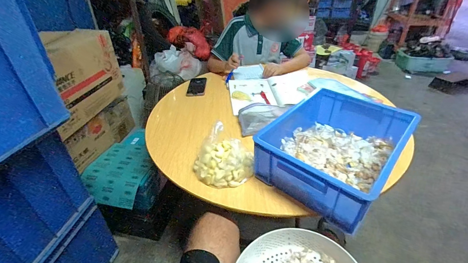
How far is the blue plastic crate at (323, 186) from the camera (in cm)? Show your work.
Opposite edges: (416, 112), (342, 230)
Physical span parallel to the image plane ≈ 34.7 cm
Span in pixels = √((416 − 342)² + (230 − 112)²) = 139 px
Focal length ≈ 240 px
Distance from the camera = focal length × physical span ÷ span in pixels = 240 × 34.7 ÷ 139 = 59.9 cm
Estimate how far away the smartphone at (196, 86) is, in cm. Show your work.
Opposite edges: (188, 86), (205, 86)
Physical span parallel to the image plane ≈ 7.8 cm
Span in pixels = 205 − 188 = 17 px
Distance from the camera = focal length × physical span ÷ span in pixels = 240 × 7.8 ÷ 17 = 110.1 cm
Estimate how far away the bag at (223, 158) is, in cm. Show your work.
Opposite edges: (205, 138), (247, 180)
Physical span parallel to the image plane ≈ 14.9 cm
Span in pixels = √((247 − 205)² + (180 − 138)²) = 59 px
Distance from the camera = focal length × physical span ÷ span in pixels = 240 × 14.9 ÷ 59 = 60.6 cm
